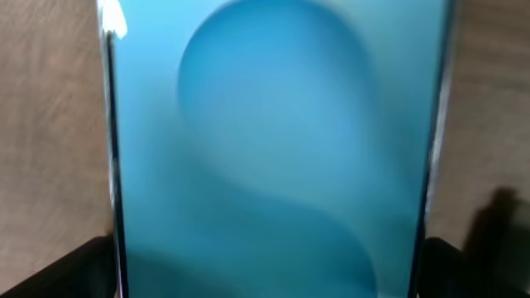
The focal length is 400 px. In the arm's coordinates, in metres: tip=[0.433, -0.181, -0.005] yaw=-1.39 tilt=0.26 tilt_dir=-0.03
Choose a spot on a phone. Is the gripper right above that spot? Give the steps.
Phone: at (276, 62)
Going straight down, the gripper lands at: (268, 259)
Gap right in the image ≈ 0.001 m
Gap up in the image ≈ 0.048 m
Image right, in the arm's axes = (cos(yaw), sin(yaw)) = (cos(-1.39), sin(-1.39)) = (0.180, -0.984)
Image up, in the arm's axes = (-sin(yaw), cos(yaw)) = (0.984, 0.180)
Move = gap right × image right + gap up × image up = 0.001 × (0.180, -0.984) + 0.048 × (0.984, 0.180) = (0.047, 0.008) m
New position = tip + move = (0.433, -0.181) + (0.047, 0.008) = (0.480, -0.173) m
Length of the move = √(0.047² + 0.008²) = 0.048 m
Lined up (within 0.02 m)? 0.048 ≥ 0.02, so no
